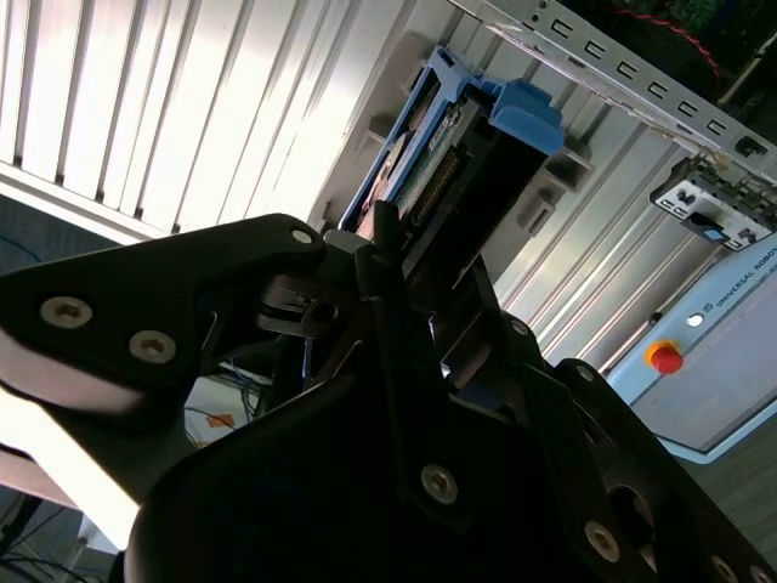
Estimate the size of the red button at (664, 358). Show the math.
True size ~ 3.6 cm
Edges: (664, 340), (664, 374)
Size in pixels = 374 - 340 = 34 px
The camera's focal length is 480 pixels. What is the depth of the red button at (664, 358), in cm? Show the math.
Distance from the camera = focal length * true size / size in pixels = 480 * 3.6 / 34 = 50.8 cm
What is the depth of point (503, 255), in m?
0.50
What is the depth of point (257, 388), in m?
1.42
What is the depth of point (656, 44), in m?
0.27
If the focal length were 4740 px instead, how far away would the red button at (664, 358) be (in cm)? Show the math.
Distance from the camera = focal length * true size / size in pixels = 4740 * 3.6 / 34 = 501.9 cm
